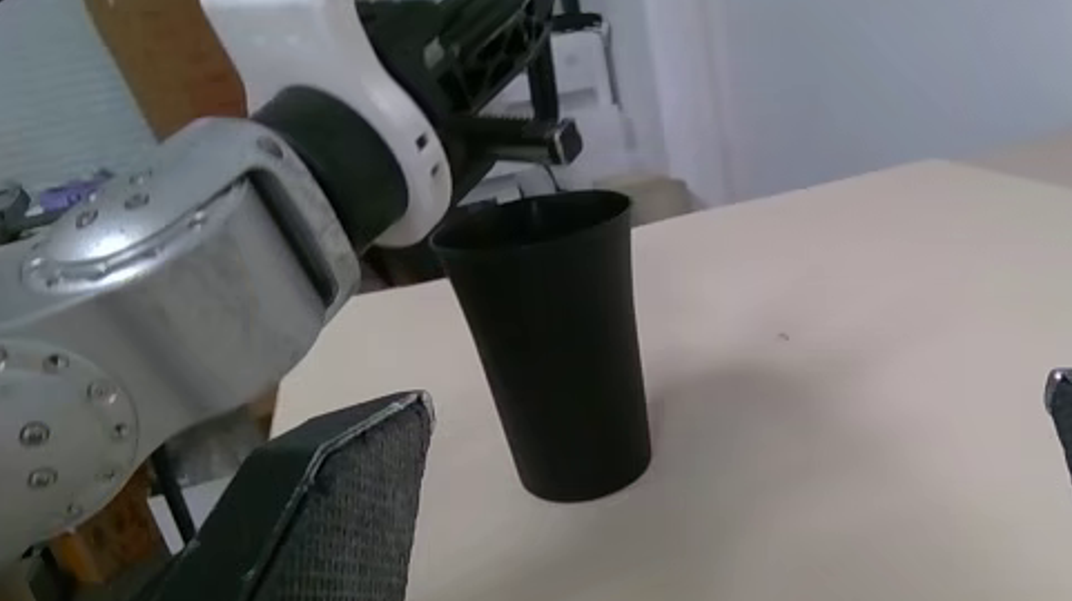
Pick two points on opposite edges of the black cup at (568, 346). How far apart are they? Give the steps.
Physical size ≈ 6.2 cm
Endpoints: (480, 354), (638, 341)
Size in the image = sqrt((638 - 480)^2 + (354 - 341)^2) = 159 px
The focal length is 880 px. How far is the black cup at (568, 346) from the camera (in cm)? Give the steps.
Distance = focal length * physical size / size in the image = 880 * 6.2 / 159 = 34.3 cm
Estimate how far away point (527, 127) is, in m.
0.268
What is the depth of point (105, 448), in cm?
19.5
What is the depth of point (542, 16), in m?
0.303
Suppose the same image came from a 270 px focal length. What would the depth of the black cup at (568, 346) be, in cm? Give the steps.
Distance = focal length * physical size / size in the image = 270 * 6.2 / 159 = 10.5 cm
